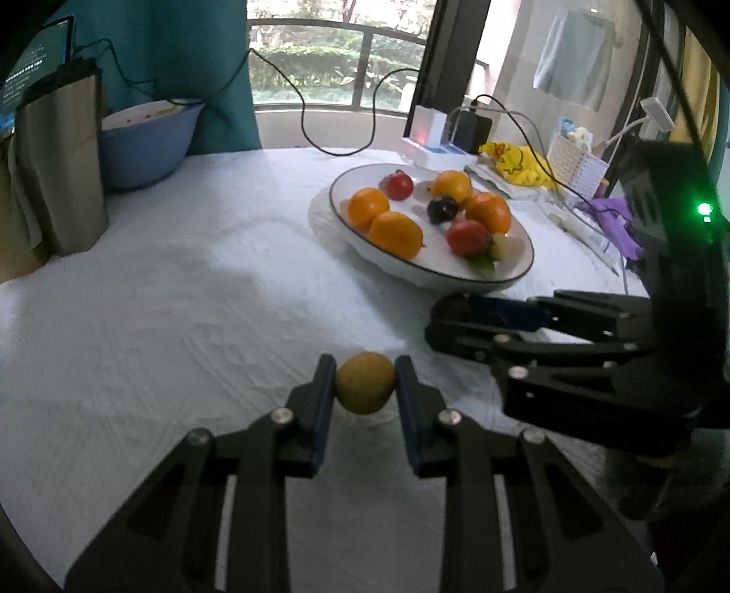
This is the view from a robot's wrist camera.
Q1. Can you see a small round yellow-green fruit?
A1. yep

